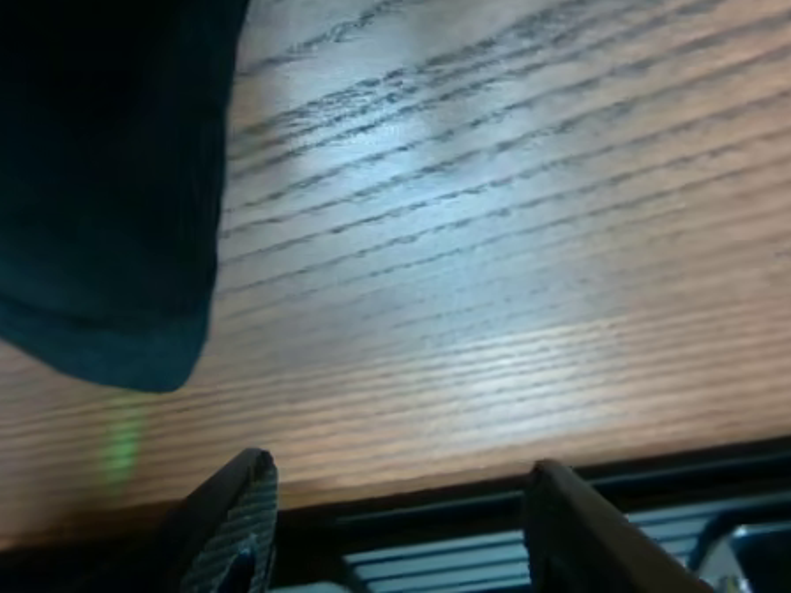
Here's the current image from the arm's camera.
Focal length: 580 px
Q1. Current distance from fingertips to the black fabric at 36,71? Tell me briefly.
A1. About 8.5 centimetres from the black fabric at 36,71.

